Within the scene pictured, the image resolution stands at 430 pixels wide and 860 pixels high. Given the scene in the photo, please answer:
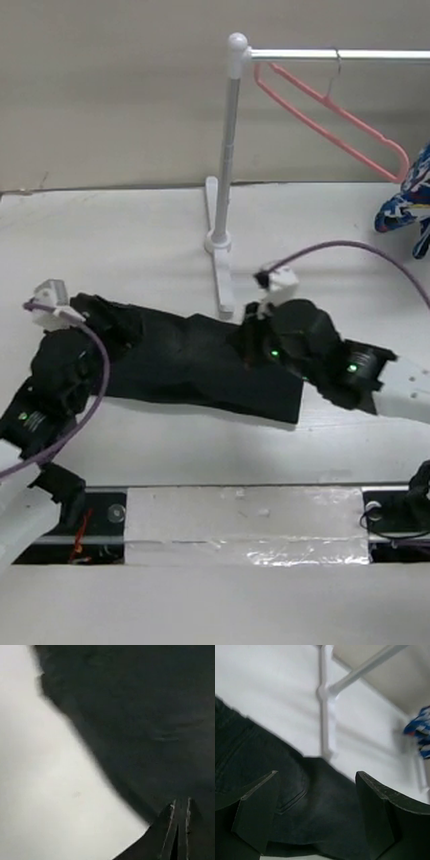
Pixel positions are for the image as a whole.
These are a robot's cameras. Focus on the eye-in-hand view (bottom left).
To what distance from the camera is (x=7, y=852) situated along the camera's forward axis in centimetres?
41.8

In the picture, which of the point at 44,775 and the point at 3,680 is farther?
the point at 3,680

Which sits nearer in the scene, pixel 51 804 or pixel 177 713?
pixel 177 713

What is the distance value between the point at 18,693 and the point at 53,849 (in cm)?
17.1

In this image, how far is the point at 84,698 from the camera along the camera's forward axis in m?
0.407

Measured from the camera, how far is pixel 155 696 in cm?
35.6

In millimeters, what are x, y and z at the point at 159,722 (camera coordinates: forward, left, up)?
(347, -44, 25)

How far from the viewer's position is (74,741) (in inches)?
15.99

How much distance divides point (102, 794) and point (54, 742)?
7.9 cm

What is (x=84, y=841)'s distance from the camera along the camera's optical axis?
0.373m

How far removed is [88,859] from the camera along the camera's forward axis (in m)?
0.367

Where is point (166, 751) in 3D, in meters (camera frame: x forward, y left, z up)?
(0.335, -0.048, 0.001)

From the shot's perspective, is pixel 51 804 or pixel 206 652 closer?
pixel 206 652

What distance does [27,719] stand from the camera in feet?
1.462

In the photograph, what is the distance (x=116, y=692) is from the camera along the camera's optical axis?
38.5 centimetres

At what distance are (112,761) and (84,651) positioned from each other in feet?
0.395

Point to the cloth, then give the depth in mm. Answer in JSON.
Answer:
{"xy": [206, 682], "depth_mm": 327}

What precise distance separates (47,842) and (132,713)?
14.1cm
